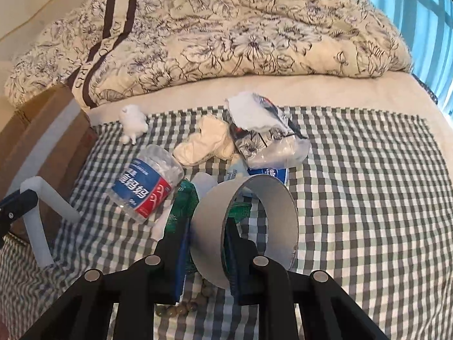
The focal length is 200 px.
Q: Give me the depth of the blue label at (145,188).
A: 219 mm
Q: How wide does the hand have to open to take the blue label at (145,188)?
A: 49 mm
